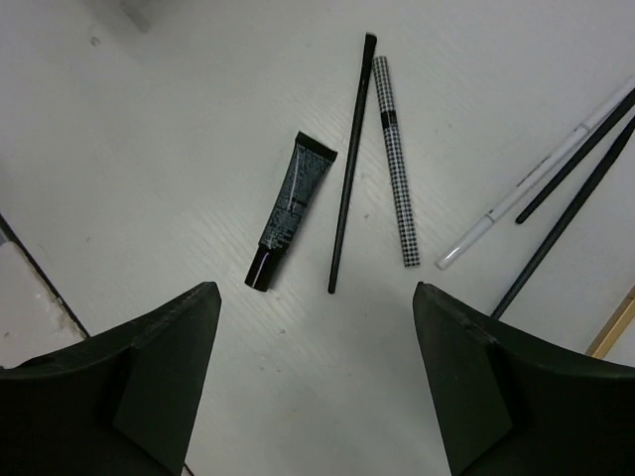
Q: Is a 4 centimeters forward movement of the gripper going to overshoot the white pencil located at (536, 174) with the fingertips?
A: no
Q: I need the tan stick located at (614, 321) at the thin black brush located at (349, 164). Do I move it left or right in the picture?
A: left
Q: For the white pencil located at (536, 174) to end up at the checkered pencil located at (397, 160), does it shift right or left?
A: left
